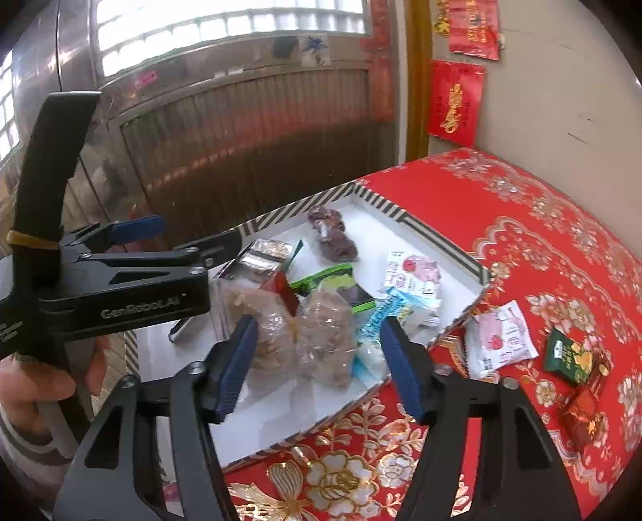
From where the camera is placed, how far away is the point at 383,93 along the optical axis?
0.567 metres

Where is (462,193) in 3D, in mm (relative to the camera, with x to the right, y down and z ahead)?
(247, -118, 361)

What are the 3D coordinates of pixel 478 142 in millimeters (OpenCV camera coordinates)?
(461, -345, 539)

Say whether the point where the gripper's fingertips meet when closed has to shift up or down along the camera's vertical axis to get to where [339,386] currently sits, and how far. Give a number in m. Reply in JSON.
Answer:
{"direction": "down", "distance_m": 0.056}

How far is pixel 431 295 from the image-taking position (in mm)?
201

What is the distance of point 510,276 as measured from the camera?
22.8 centimetres

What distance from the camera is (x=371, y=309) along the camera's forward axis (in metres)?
0.193

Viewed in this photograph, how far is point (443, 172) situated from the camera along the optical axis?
420mm

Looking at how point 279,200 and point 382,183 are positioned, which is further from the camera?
point 279,200

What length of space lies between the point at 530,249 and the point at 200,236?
641 millimetres

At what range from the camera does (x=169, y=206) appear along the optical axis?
44.9 centimetres

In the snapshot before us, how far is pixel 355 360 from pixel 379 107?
0.682 metres

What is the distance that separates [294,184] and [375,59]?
421 mm

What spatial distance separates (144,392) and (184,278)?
0.047 meters

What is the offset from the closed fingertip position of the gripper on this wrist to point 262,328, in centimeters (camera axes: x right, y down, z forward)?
(-3.7, 0.7, 2.6)

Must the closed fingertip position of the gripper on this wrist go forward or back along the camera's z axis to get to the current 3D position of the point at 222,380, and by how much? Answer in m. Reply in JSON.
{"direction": "back", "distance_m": 0.057}

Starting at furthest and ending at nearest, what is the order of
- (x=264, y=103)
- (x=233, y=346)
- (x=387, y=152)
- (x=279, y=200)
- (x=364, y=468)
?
(x=387, y=152) → (x=279, y=200) → (x=264, y=103) → (x=364, y=468) → (x=233, y=346)

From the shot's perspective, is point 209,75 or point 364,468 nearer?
point 364,468

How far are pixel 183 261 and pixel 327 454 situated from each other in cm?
15.7

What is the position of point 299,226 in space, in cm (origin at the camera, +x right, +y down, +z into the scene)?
(-2.4, -4.6, 31.9)

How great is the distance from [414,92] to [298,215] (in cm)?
59.6

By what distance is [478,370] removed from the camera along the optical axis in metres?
0.156

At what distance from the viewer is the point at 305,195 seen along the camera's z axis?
0.644 metres

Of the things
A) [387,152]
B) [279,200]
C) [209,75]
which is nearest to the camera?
[209,75]

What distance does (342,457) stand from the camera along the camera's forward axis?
13.3cm

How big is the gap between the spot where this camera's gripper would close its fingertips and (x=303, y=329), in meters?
0.041

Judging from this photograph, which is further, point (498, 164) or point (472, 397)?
point (498, 164)
